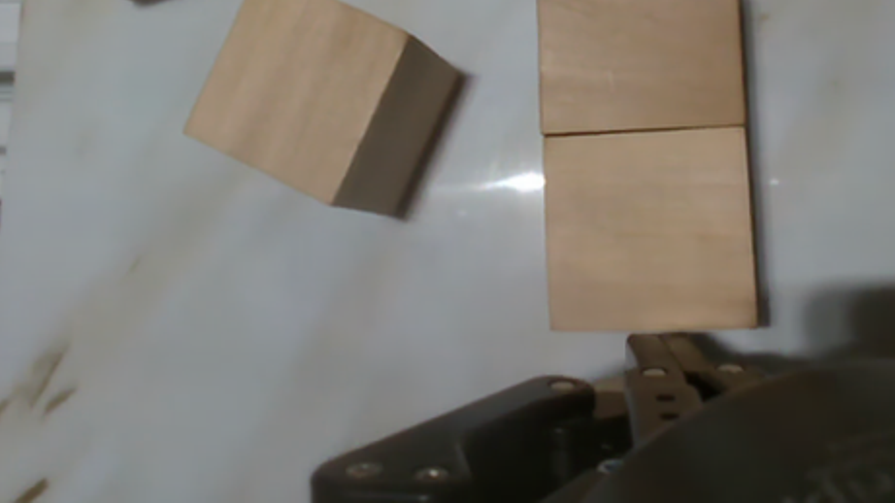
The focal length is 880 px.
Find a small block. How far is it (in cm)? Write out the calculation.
Pixel: (641, 33)
Endpoints: (540, 42), (739, 31)
Apparent size = √((739 - 540)² + (42 - 31)²) = 199 px
Physical size ≈ 4.9 cm
Depth = focal length · physical size / apparent size = 880 · 4.9 / 199 = 21.7 cm
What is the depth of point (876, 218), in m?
0.249
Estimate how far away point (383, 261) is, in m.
0.274
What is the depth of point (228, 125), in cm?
23.5
